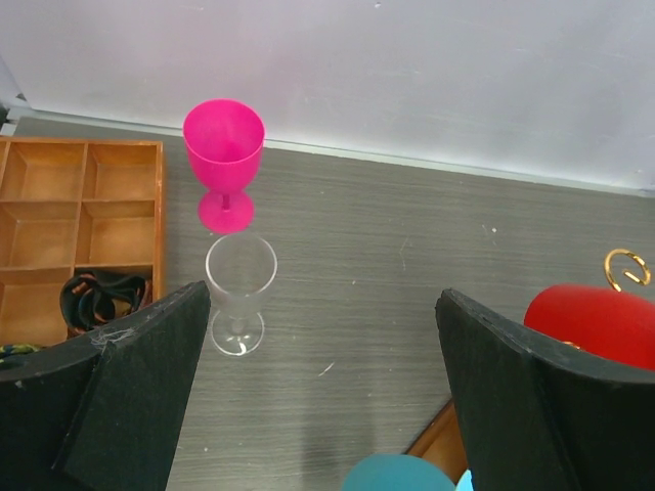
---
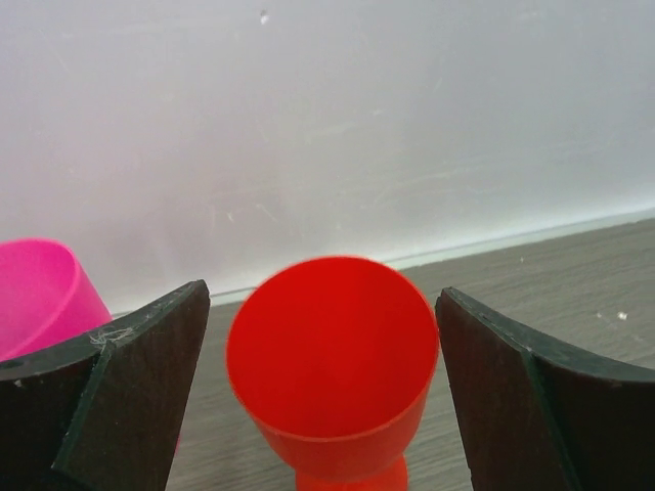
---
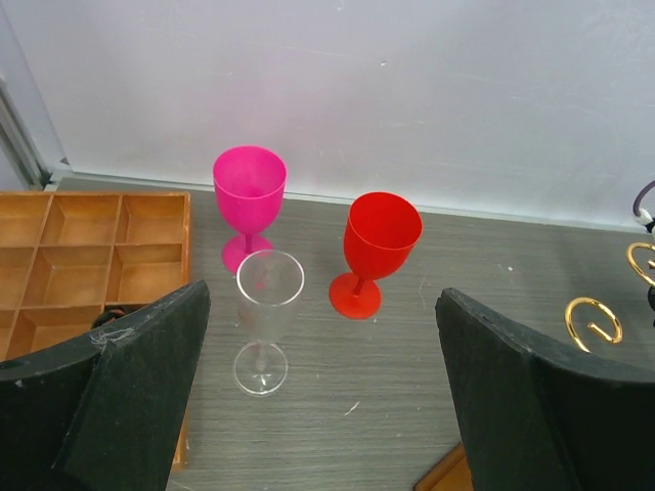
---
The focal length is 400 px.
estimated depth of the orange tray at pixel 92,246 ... 49.2 cm.
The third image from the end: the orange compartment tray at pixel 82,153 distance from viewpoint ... 51.0 cm.
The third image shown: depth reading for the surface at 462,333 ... 12.3 cm.
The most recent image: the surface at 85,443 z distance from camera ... 7.3 cm.
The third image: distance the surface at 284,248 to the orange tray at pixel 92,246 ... 24.9 cm.
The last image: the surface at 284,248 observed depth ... 59.8 cm.
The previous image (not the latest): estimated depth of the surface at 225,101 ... 28.9 cm.
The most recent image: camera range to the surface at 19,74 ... 49.9 cm.
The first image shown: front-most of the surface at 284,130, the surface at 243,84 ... The surface at 243,84.
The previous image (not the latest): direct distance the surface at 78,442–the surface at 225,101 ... 26.0 cm.
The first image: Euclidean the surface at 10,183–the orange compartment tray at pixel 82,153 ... 8.5 cm.
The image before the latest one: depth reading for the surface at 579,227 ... 44.0 cm.
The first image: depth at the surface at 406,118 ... 60.3 cm.
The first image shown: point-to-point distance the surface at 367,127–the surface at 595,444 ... 59.6 cm.
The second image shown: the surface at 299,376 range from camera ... 20.6 cm.
